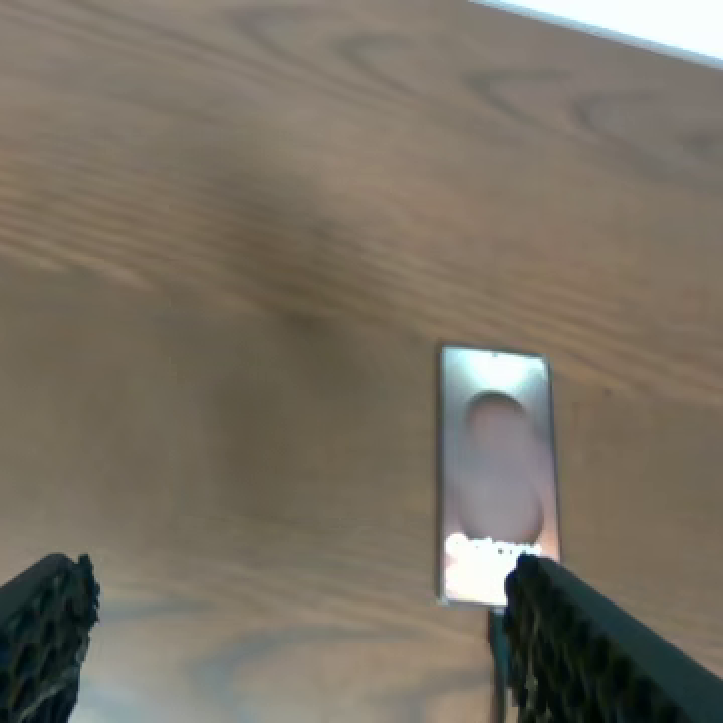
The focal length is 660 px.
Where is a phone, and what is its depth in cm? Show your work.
Pixel: (495, 454)
Endpoints: (499, 352), (499, 605)
Span in pixels = 605 - 352 = 253 px
Real span ≈ 16.1 cm
Depth = focal length · real span / span in pixels = 660 · 16.1 / 253 = 42.0 cm
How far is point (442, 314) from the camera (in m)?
0.450
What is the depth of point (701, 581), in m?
0.413
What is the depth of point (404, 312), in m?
0.445
